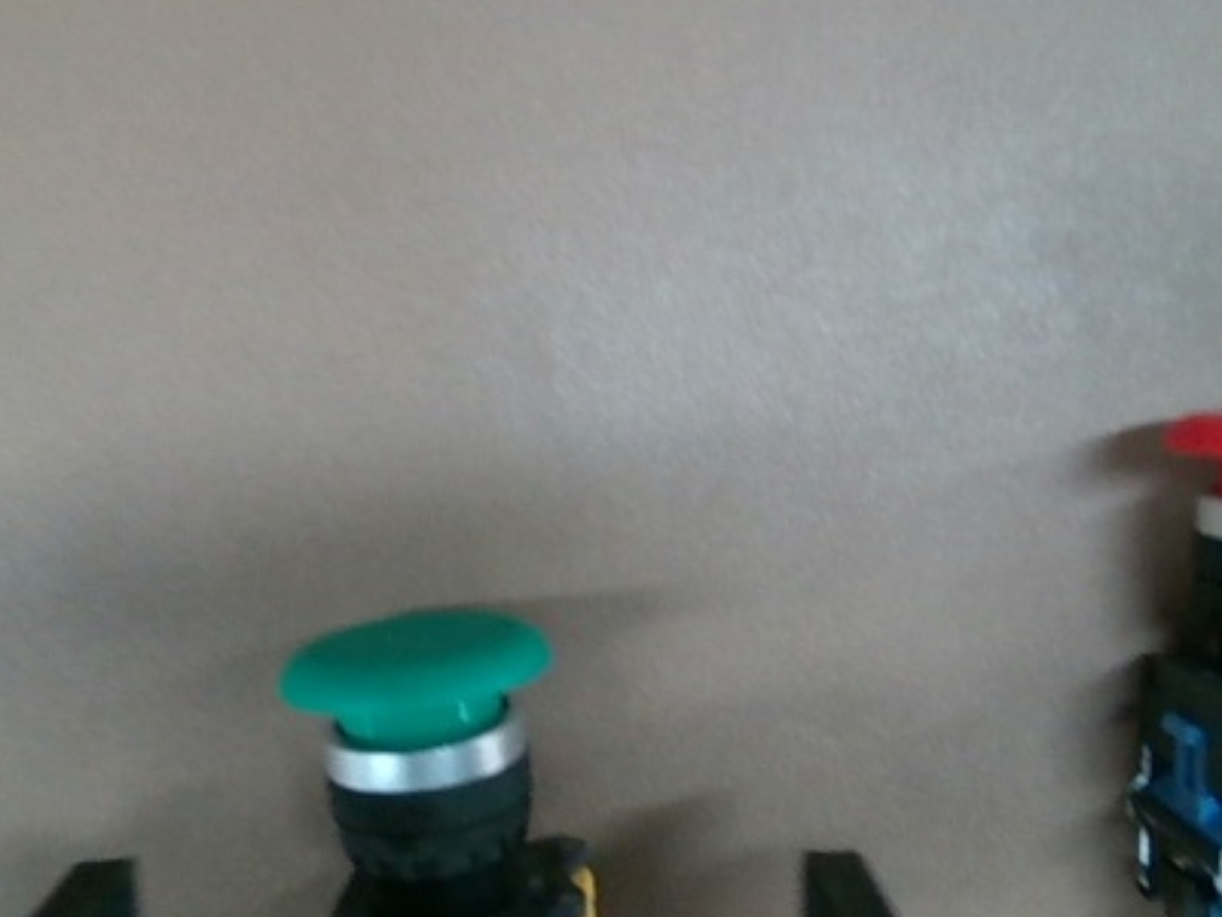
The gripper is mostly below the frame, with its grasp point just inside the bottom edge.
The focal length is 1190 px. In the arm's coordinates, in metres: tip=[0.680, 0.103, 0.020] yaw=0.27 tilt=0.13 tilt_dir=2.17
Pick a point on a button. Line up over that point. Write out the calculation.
Button: pixel (426, 894)
Going straight down, the gripper lands at: (470, 881)
Offset right in the picture ≈ -0.006 m
Offset up in the picture ≈ -0.002 m
Picture right, in the arm's axes = (cos(yaw), sin(yaw)) = (cos(0.27), sin(0.27)) = (0.964, 0.267)
Picture up, in the arm's axes = (-sin(yaw), cos(yaw)) = (-0.267, 0.964)
Move = offset right × picture right + offset up × picture up = -0.006 × (0.964, 0.267) + (-0.002) × (-0.267, 0.964) = (-0.005, -0.004) m
Target = tip + move = (0.680, 0.103) + (-0.005, -0.004) = (0.675, 0.099) m
Length of the move = √((-0.005)² + (-0.004)²) = 0.006 m
Lined up already (within 0.02 m)? 0.006 < 0.02, so yes
